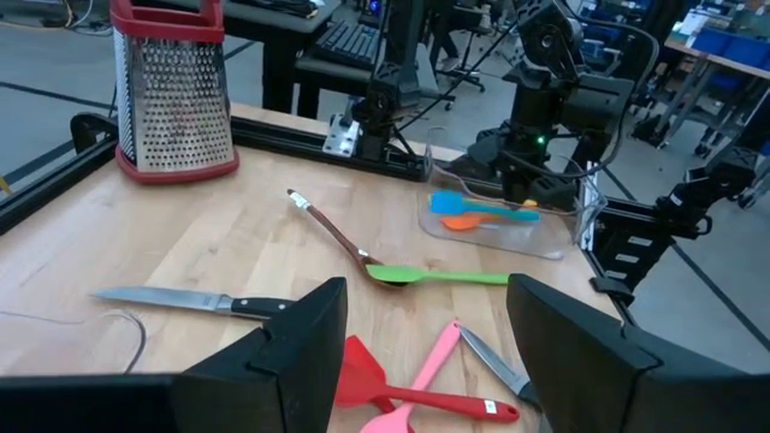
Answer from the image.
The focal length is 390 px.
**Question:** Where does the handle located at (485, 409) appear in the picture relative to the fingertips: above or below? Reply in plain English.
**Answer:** In the picture, the handle located at (485, 409) is below the fingertips.

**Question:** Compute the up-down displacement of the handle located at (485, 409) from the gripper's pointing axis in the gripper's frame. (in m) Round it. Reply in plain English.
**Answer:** 0.22 meters down.

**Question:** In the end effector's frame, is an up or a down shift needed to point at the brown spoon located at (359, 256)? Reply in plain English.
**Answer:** Shift down.

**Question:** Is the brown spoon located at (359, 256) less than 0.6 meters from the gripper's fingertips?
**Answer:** yes

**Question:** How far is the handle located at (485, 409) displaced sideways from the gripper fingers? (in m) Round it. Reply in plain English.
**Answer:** It's 0.07 meters right.

